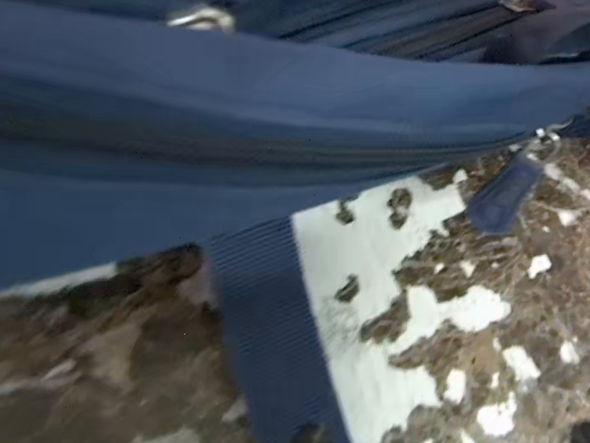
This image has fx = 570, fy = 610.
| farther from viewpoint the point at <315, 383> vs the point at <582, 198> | The point at <582, 198> |
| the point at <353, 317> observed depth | 19 centimetres |
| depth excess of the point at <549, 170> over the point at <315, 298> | 3 centimetres |
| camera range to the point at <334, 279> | 19 centimetres |
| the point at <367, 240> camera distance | 19 centimetres |
